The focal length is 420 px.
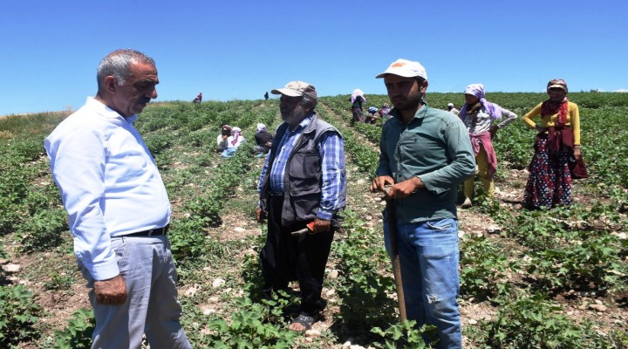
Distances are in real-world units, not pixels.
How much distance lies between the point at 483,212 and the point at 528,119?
1516 mm

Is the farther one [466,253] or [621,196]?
[621,196]

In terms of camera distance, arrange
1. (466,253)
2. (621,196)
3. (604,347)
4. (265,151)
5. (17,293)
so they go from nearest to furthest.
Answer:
(604,347) < (17,293) < (466,253) < (621,196) < (265,151)

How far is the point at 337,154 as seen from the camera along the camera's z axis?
3.18 m

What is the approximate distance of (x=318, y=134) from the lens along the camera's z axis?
3.18m

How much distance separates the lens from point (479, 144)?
6281mm

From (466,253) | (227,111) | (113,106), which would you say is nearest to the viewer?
(113,106)

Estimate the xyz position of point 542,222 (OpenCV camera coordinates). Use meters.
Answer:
(2.79, 0.58, 5.08)

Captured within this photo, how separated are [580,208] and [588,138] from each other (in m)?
7.71

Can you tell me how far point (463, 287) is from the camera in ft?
12.9

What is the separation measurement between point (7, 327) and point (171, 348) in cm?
177

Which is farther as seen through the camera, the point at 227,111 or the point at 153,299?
the point at 227,111

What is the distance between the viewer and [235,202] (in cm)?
739

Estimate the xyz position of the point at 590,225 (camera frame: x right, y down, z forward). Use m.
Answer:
(3.63, 0.67, 5.43)

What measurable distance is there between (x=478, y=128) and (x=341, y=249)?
126 inches

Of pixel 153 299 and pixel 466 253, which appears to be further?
pixel 466 253

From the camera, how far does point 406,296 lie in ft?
9.29

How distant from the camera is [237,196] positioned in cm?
795

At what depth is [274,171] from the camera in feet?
10.8

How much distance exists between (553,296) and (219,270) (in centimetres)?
336

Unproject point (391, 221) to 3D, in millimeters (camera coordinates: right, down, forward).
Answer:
(497, 301, 2674)

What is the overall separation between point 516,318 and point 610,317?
97cm

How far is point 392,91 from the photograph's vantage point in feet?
8.16
